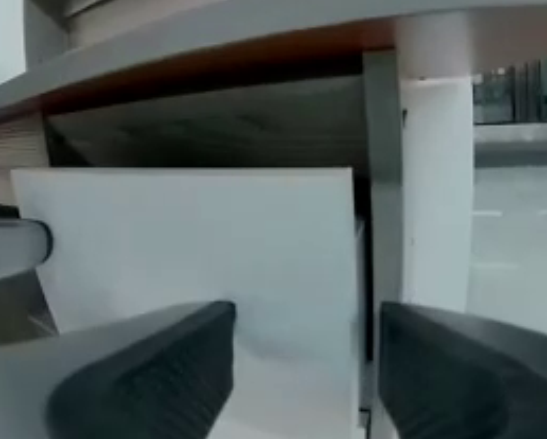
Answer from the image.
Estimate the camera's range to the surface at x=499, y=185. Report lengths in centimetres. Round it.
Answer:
136 centimetres
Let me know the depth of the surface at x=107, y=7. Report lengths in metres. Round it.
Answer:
0.40 metres
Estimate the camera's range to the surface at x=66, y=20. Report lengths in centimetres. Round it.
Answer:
43 centimetres
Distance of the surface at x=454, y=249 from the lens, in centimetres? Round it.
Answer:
35 centimetres
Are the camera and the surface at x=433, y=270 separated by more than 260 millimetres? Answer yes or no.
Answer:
yes
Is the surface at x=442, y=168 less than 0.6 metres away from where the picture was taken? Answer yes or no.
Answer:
yes
